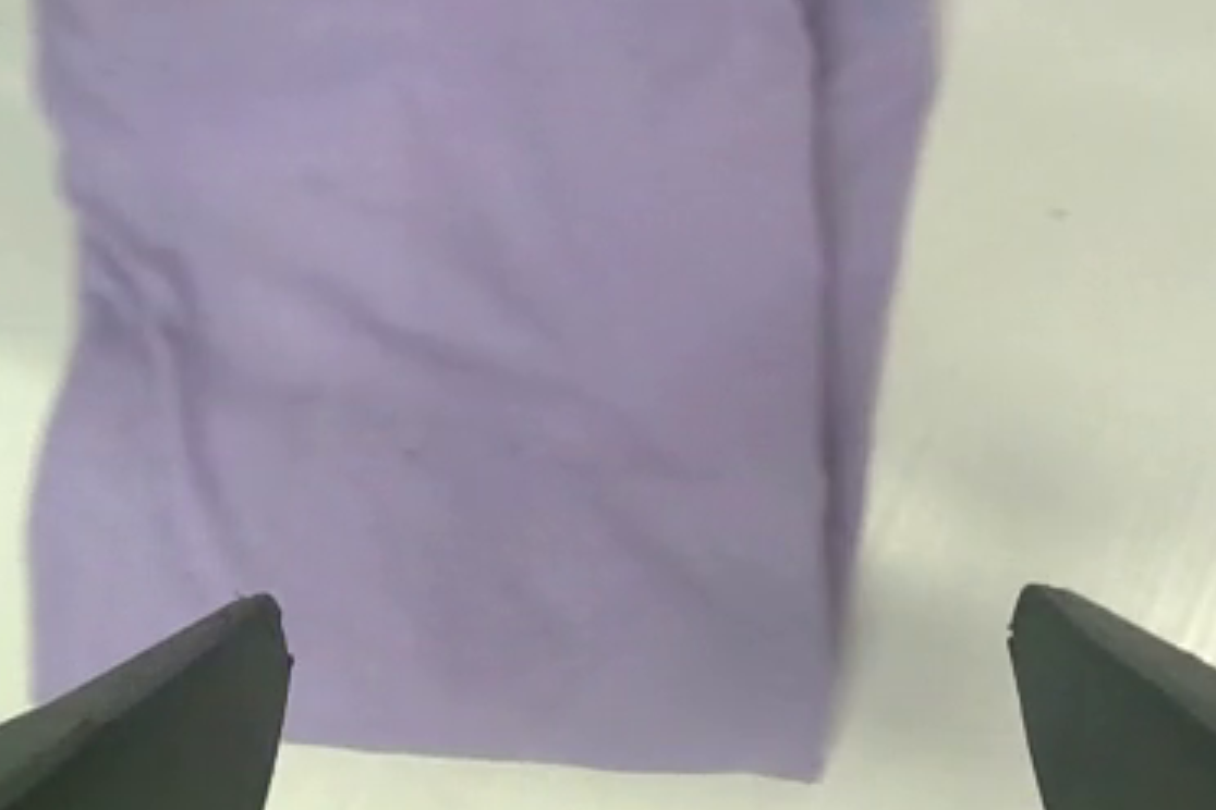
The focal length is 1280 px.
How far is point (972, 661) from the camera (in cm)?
32.3
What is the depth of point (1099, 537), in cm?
31.8
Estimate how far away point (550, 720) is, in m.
0.34
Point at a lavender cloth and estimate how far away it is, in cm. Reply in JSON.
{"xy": [491, 243], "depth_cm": 35.2}
